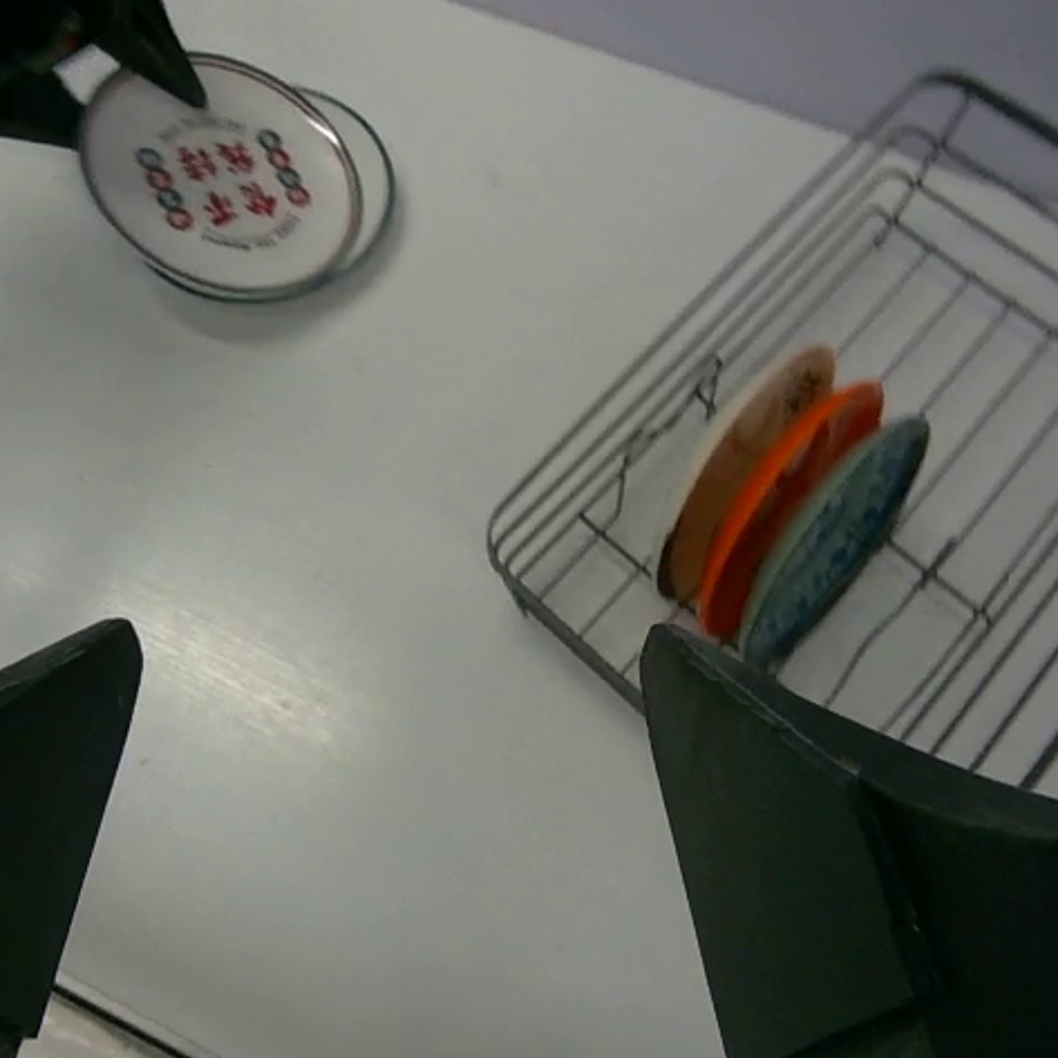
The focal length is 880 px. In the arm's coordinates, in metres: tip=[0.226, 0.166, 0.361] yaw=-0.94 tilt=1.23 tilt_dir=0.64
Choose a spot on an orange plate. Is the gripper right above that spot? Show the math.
Orange plate: pixel (835, 426)
Going straight down, the gripper lands at: (428, 790)
Error right in the picture ≈ 0.185 m
Error up in the picture ≈ 0.148 m
Picture right, in the arm's axes = (cos(yaw), sin(yaw)) = (cos(-0.94), sin(-0.94)) = (0.590, -0.808)
Picture up, in the arm's axes = (-sin(yaw), cos(yaw)) = (0.808, 0.590)
Move = error right × picture right + error up × picture up = 0.185 × (0.590, -0.808) + 0.148 × (0.808, 0.590) = (0.229, -0.062) m
Target = tip + move = (0.226, 0.166) + (0.229, -0.062) = (0.455, 0.104) m
Length of the move = √(0.229² + (-0.062)²) = 0.237 m
Lined up (within 0.02 m)? 0.237 ≥ 0.02, so no
